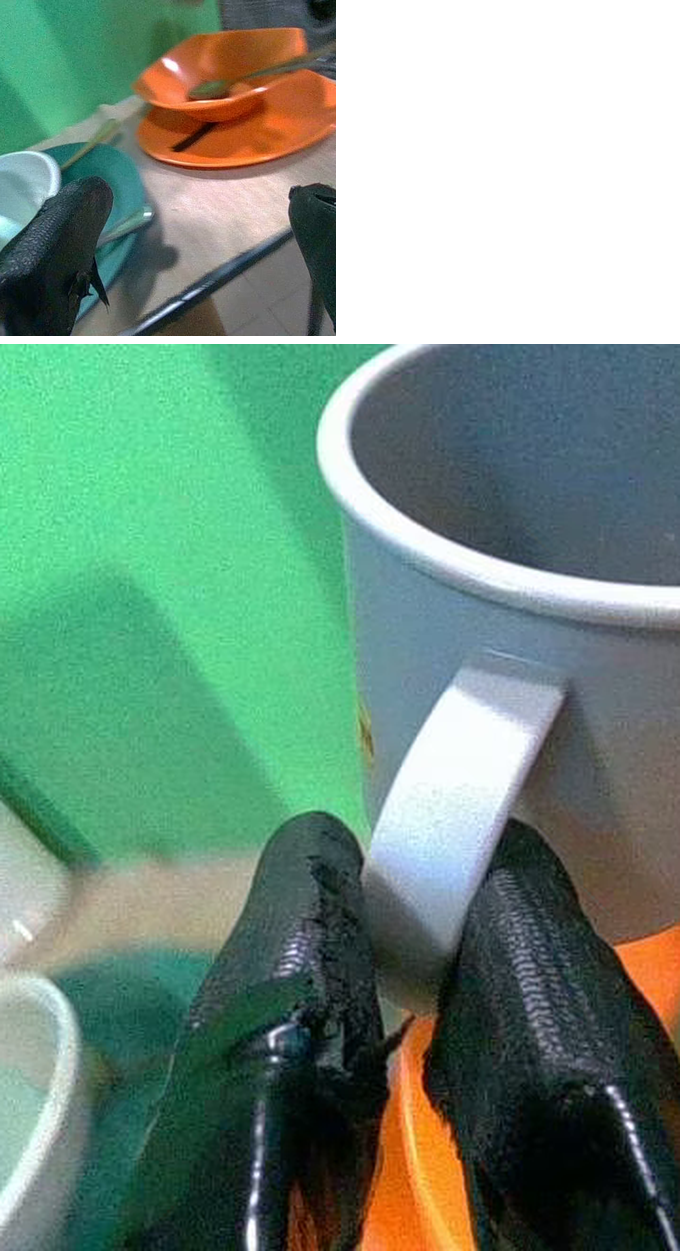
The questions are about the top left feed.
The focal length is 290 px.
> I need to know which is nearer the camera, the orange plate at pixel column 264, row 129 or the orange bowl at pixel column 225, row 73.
The closer one is the orange plate.
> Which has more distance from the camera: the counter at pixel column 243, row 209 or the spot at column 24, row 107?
The spot at column 24, row 107, it's more distant.
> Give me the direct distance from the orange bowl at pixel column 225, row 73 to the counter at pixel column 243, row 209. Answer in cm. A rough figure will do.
I get 20 centimeters.
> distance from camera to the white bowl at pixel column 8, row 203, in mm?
Looks like 207 millimeters.
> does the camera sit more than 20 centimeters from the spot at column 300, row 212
No
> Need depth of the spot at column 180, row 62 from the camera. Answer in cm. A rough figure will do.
I'd say 37 centimeters.
